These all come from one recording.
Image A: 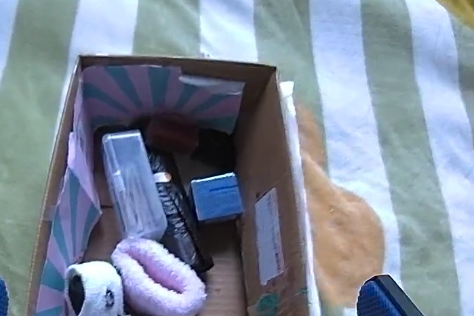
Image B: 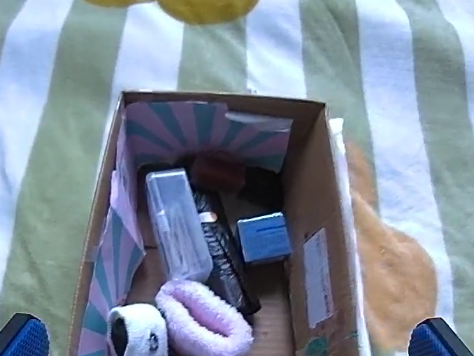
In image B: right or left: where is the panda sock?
Left
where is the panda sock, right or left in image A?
Left
